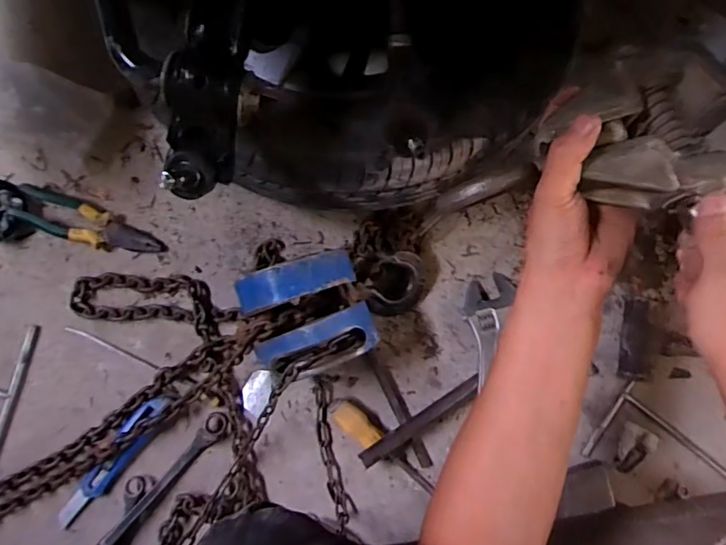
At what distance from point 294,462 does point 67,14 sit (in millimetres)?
810

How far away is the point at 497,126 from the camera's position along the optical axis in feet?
1.874

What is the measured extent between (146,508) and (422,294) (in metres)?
0.445

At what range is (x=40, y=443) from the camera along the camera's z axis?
2.163 feet

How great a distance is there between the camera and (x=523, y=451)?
1.142 feet

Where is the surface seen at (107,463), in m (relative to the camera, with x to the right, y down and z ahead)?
(-0.319, 0.239, 0.644)

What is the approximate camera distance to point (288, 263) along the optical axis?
22.29 inches

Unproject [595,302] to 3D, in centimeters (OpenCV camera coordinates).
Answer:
(16.4, 2.1, 36.1)

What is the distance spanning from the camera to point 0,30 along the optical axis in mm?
776

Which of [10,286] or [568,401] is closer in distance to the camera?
[568,401]

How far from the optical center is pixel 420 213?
73.1 centimetres

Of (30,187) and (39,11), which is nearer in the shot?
(30,187)

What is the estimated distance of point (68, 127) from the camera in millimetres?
696

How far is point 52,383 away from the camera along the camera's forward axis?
2.197 ft

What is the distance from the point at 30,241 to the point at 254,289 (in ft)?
1.199

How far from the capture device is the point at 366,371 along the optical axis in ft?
2.266

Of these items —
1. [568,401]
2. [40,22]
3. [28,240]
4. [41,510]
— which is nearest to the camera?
[568,401]

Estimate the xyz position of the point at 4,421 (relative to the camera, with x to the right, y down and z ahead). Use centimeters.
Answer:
(-45.2, 18.8, 65.3)

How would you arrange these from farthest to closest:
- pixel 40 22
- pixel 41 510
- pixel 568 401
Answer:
1. pixel 40 22
2. pixel 41 510
3. pixel 568 401

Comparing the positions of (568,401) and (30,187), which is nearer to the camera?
(568,401)

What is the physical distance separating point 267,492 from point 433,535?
36.9cm

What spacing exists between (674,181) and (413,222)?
0.401 meters

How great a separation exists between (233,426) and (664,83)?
23.28 inches
